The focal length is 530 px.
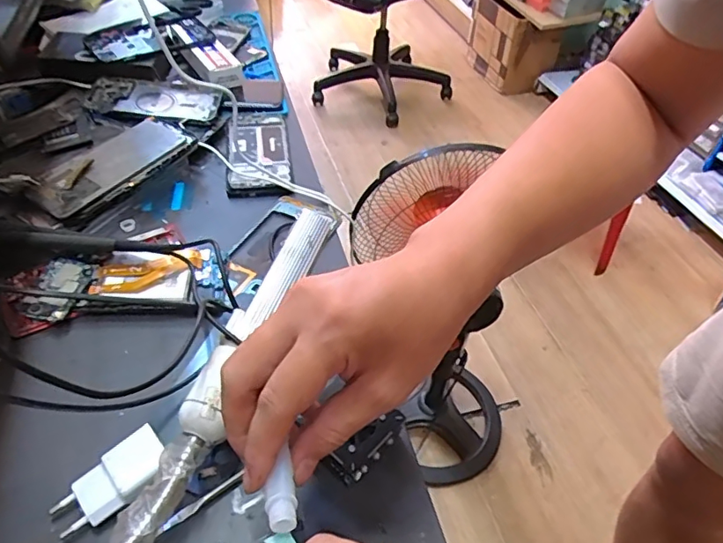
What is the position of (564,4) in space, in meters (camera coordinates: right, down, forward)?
(0.758, -0.996, 2.001)

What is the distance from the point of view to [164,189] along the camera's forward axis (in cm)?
55.0

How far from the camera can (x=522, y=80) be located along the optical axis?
2294 millimetres

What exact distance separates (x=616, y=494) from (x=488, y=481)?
0.923 feet

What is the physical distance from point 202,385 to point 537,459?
1.051 meters

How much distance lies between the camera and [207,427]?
1.043 feet

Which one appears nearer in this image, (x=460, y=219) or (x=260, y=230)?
(x=460, y=219)

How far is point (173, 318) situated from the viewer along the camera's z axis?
1.423 feet

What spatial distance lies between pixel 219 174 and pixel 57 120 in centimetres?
19.9

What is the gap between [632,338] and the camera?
1434 mm

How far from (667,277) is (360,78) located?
143.3 centimetres

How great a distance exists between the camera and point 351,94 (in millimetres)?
2268

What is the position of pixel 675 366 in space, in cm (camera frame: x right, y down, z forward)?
(38.4, 11.6, 66.3)

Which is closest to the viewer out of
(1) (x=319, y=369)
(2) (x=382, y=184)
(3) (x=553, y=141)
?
(1) (x=319, y=369)

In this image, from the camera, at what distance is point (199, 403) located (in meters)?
0.321

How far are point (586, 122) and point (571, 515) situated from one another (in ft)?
3.294

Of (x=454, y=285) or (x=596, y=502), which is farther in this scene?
(x=596, y=502)

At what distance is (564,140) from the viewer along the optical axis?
354mm

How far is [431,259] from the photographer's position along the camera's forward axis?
0.290 meters

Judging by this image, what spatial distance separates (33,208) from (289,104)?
1.111 ft

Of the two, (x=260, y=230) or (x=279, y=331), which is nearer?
(x=279, y=331)

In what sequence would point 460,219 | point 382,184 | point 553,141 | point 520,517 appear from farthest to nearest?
point 520,517, point 382,184, point 553,141, point 460,219

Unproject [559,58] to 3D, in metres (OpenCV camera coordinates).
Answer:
(0.855, -0.921, 2.315)
